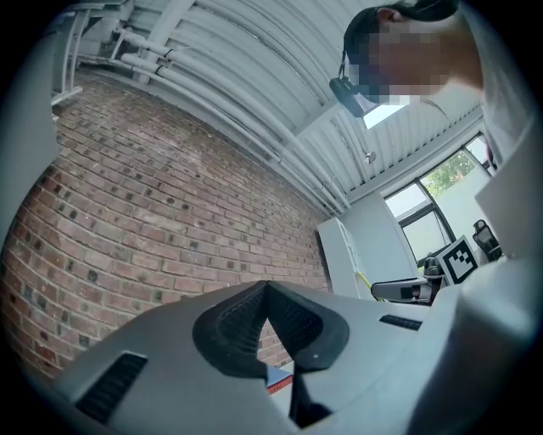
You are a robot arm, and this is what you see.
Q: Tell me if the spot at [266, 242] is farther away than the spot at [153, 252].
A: yep
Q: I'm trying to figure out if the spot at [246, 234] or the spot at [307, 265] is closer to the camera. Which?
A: the spot at [246, 234]
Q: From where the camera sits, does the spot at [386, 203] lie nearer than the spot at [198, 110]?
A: nope
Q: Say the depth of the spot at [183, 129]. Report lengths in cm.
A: 76.5 cm
